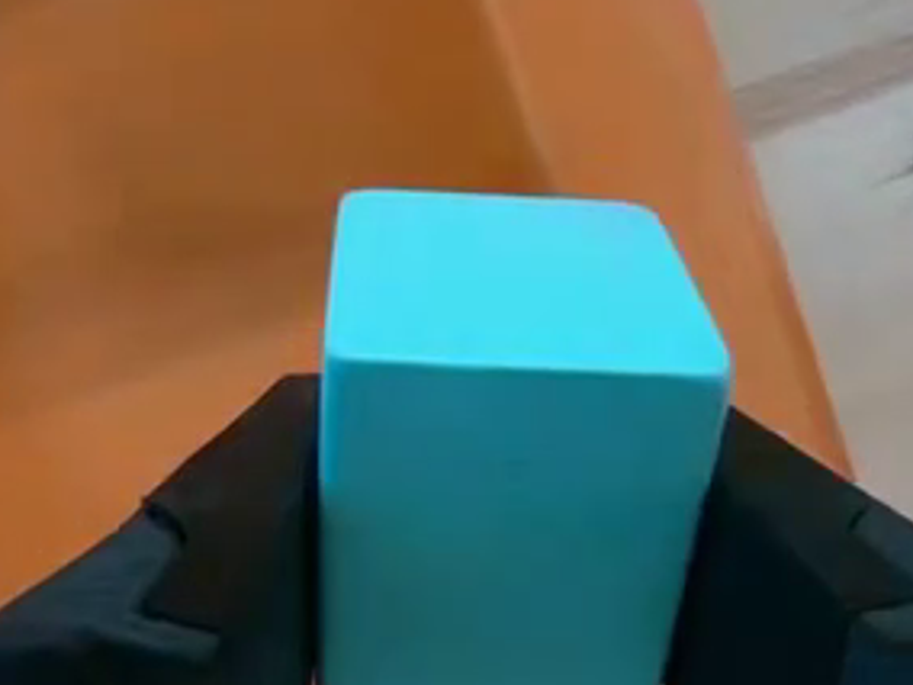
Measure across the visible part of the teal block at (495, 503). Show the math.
True size: about 3.0 cm
Edge pixels: (318, 502), (701, 506)
Apparent size = sqrt((701 - 318)^2 + (506 - 502)^2) = 383 px
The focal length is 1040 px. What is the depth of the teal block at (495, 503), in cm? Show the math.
Distance from the camera = focal length * true size / apparent size = 1040 * 3.0 / 383 = 8.1 cm
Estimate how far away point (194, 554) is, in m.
0.067
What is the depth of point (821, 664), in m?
0.065
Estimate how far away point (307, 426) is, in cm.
9.0
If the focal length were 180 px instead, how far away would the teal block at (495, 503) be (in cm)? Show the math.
Distance from the camera = focal length * true size / apparent size = 180 * 3.0 / 383 = 1.4 cm
